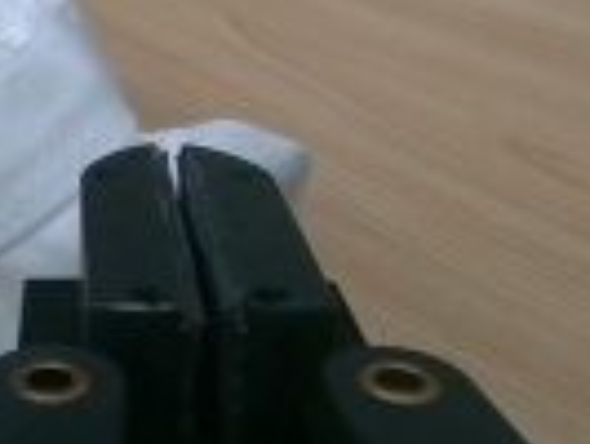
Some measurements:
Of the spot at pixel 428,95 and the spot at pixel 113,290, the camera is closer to the spot at pixel 113,290.
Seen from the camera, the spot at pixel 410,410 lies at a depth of 7.0 cm.
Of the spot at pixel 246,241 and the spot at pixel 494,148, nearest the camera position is the spot at pixel 246,241.
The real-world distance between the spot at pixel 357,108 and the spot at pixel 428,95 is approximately 2.1 cm.
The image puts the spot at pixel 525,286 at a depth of 25.0 cm.
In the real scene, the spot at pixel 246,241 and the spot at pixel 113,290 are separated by 1.4 cm, point to point.
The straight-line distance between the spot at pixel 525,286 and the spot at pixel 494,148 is 4.4 cm.
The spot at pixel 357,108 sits 28.4 cm from the camera.
